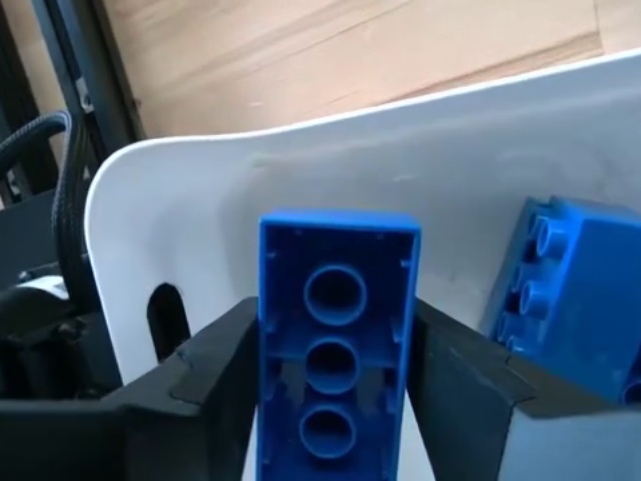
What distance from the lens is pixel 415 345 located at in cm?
9.3

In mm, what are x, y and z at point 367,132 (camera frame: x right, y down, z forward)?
(17, -40, 162)

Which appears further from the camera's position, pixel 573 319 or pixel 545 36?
pixel 545 36

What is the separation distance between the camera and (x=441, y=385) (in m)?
0.082

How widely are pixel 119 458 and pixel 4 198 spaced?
0.202 metres

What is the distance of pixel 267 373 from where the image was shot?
0.290 feet

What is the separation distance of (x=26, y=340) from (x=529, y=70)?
181mm

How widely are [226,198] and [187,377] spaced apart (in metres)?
0.118

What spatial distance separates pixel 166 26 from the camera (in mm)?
176

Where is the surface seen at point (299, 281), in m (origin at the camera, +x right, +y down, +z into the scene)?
(-0.004, 0.008, 0.089)

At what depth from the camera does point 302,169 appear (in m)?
0.172

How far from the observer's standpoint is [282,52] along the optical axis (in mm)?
167

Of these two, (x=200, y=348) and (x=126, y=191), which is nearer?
(x=200, y=348)

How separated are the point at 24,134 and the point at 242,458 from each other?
14.8 centimetres

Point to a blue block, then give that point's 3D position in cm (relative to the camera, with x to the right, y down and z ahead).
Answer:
[335, 341], at (0.3, 2.1, 8.8)

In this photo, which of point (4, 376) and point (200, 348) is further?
point (4, 376)

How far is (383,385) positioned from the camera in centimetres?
9.2

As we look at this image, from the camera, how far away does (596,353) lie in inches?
4.08
